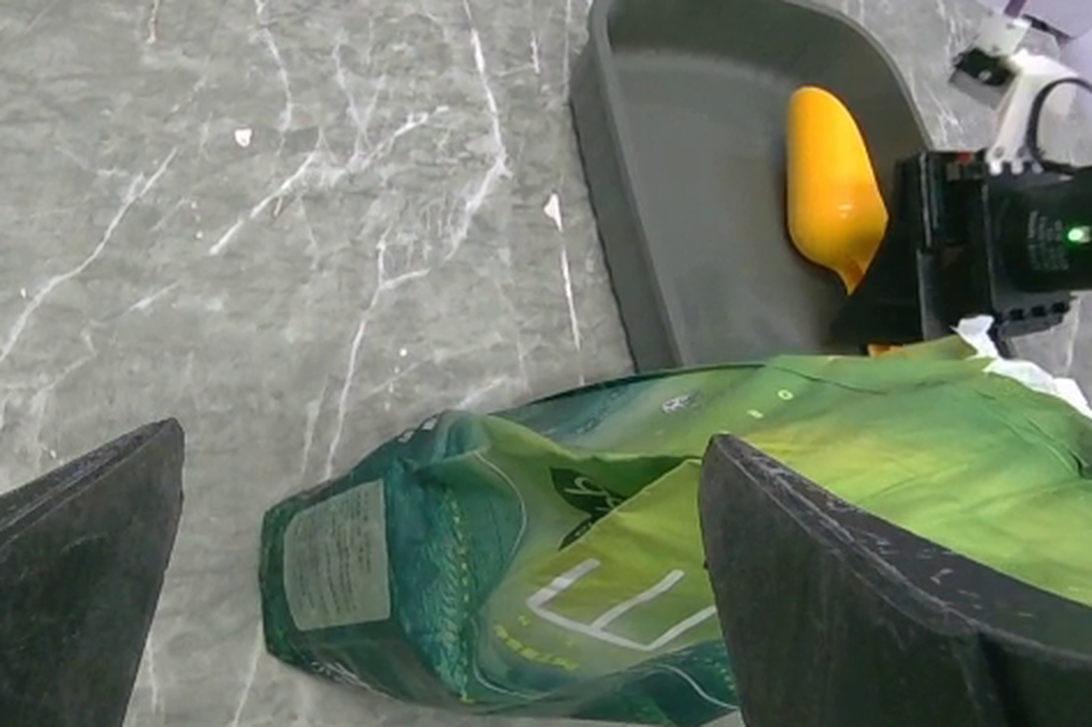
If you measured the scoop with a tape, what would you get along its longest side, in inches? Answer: 4.3 in.
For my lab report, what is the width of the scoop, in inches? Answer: 2.0 in.
